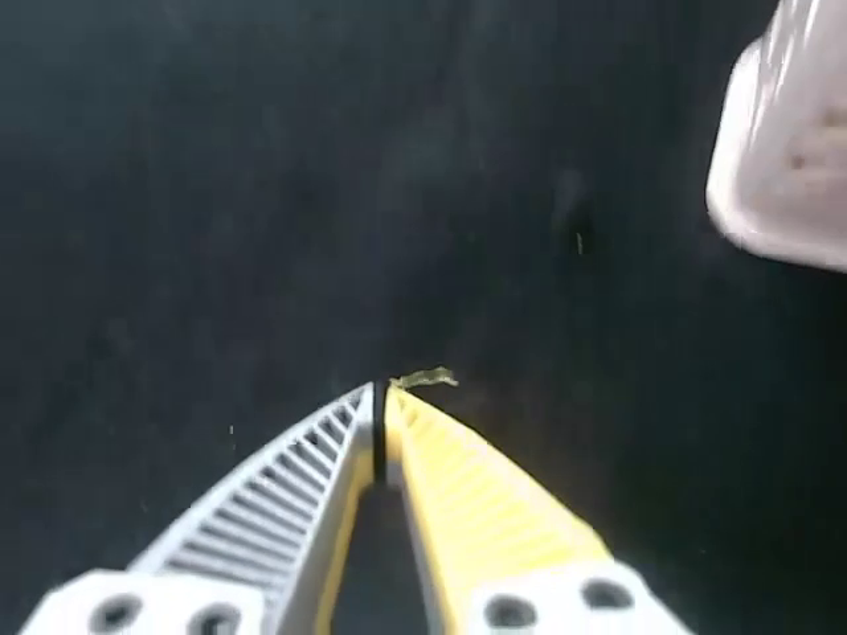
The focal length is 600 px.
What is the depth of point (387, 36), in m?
0.227
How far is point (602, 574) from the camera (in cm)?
7.7
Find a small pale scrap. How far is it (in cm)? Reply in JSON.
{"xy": [425, 380], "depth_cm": 17.2}
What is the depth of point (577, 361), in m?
0.166
